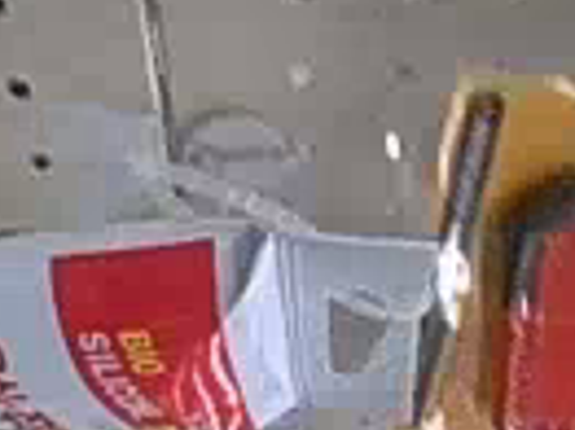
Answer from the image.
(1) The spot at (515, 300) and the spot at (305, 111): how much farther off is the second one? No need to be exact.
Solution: Along the depth axis, the spot at (305, 111) lies beyond the spot at (515, 300) by 0.06 metres.
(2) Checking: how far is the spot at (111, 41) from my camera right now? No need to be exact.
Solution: The camera sees the spot at (111, 41) at a depth of 0.27 metres.
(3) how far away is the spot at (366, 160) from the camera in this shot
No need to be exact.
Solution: The spot at (366, 160) has a depth from the camera of 0.31 metres.
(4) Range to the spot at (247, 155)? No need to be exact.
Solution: The spot at (247, 155) is at a depth of 0.30 metres.
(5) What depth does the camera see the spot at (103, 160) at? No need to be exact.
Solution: Relative to the camera, the spot at (103, 160) sits at a depth of 0.30 metres.
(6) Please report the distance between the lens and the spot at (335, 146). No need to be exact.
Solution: In camera coordinates, the spot at (335, 146) has a depth of 0.30 metres.
